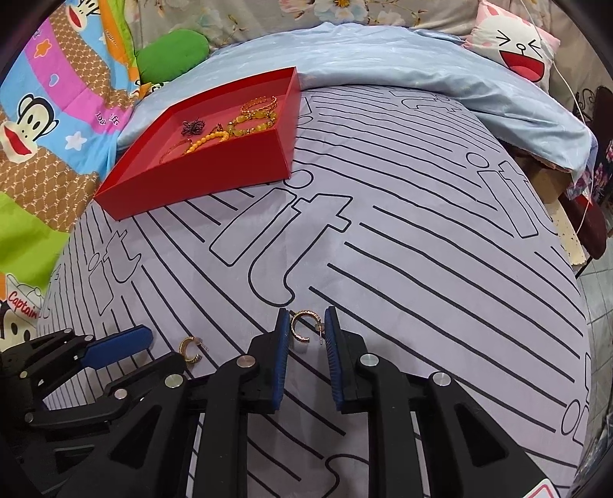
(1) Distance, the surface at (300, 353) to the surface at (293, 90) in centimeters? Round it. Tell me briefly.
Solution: Looks like 27 cm.
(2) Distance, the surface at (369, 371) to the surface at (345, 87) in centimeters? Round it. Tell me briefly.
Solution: Looks like 38 cm.
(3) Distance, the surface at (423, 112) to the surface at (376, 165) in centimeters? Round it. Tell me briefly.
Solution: Looks like 15 cm.
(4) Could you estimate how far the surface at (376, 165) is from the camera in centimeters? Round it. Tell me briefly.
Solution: Estimated at 19 cm.
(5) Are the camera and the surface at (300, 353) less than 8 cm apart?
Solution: no
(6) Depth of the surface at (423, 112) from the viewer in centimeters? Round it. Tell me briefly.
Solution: About 23 cm from the camera.
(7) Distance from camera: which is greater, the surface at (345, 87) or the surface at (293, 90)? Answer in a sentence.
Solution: The surface at (345, 87) is deeper.
